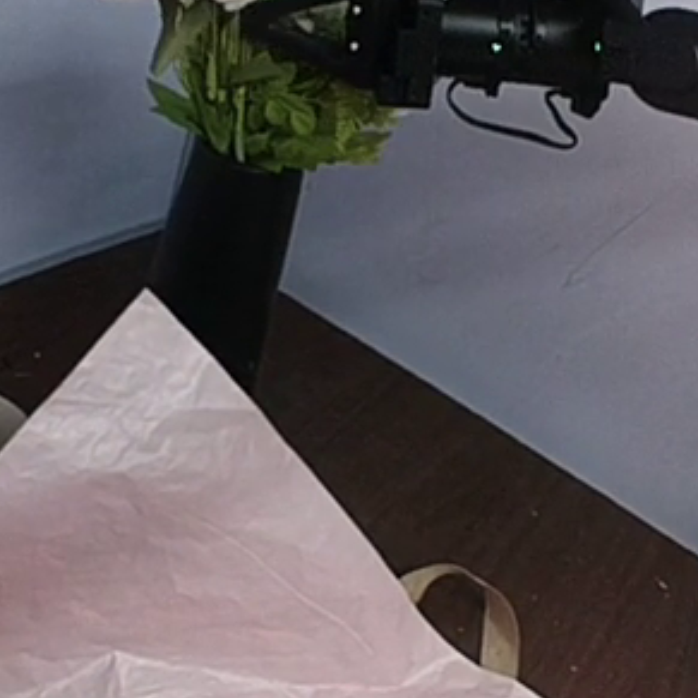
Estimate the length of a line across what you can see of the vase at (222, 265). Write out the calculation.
Real size ≈ 8.2 cm
Opposite edges: (158, 250), (279, 279)
Apparent size = √((279 - 158)² + (279 - 250)²) = 124 px
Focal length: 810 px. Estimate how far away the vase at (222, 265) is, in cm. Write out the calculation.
Distance = focal length × real size / apparent size = 810 × 8.2 / 124 = 53.6 cm
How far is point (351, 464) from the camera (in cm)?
62.2
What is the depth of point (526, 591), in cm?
56.8
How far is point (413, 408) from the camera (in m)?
0.707
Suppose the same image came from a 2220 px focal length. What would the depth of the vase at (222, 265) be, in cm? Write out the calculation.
Distance = focal length × real size / apparent size = 2220 × 8.2 / 124 = 146.8 cm
